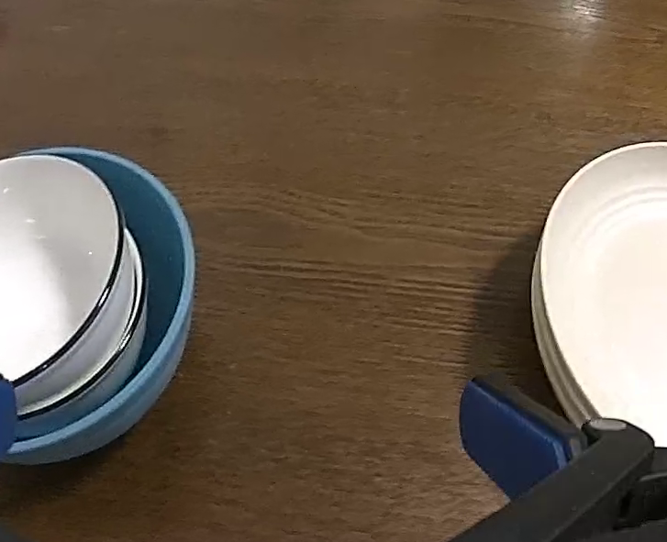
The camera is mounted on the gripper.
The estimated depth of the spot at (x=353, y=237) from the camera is 14.1 inches.
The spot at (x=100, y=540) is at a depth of 10.5 inches.
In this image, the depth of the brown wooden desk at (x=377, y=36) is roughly 18.0 inches.
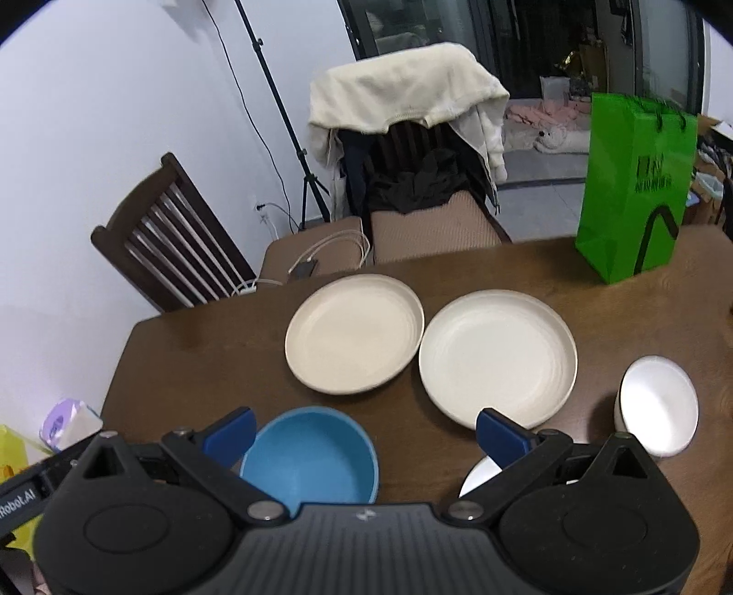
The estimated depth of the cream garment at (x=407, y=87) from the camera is 34.4 inches.
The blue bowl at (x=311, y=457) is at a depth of 14.7 inches.
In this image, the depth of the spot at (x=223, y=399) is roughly 18.9 inches.
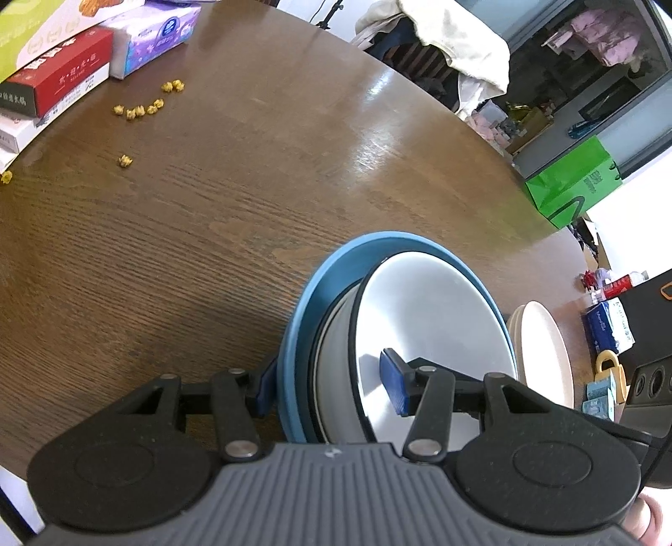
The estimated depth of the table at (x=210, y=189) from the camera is 9.2 inches.
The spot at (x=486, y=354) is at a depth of 6.2 inches.
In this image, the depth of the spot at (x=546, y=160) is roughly 115.2 inches.
